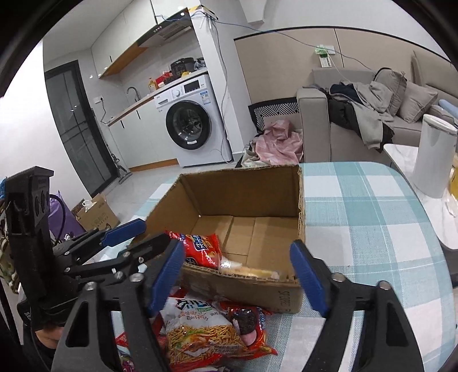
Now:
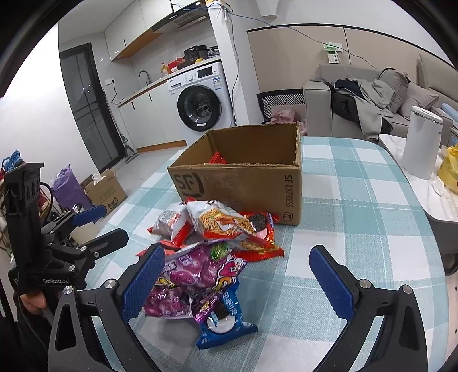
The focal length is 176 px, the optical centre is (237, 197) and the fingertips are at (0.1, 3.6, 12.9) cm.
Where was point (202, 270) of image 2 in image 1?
out of view
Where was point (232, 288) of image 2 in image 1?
out of view
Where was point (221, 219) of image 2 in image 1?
[191, 346]
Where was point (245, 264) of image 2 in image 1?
out of view
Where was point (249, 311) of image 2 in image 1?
out of view
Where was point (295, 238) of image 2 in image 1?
[293, 332]
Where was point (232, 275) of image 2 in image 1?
out of view
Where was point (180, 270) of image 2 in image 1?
out of view
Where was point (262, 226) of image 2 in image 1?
[250, 327]
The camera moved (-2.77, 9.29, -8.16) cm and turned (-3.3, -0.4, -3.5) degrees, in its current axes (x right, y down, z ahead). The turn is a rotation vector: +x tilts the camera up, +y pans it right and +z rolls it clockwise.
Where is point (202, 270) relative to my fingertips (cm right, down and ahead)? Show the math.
Match in image 1: out of view, so can't triangulate
Estimated depth ≈ 15.0 cm
Right of the camera ≈ -3.2 cm
Down from the camera ≈ 6.6 cm
Offset = (right, down, depth) − fingertips = (-3.2, 6.6, 15.0) − (0.1, 3.6, 12.9) = (-3.3, 3.0, 2.1) cm
Between the fingers? no
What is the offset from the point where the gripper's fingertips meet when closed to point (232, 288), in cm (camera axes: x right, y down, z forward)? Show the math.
Match in image 1: out of view, so can't triangulate
Estimated depth ≈ 18.9 cm
Right of the camera ≈ -0.5 cm
Down from the camera ≈ 10.7 cm
Offset = (right, down, depth) − fingertips = (-0.5, 10.7, 18.9) − (0.1, 3.6, 12.9) = (-0.6, 7.1, 6.0) cm
Between the fingers? no
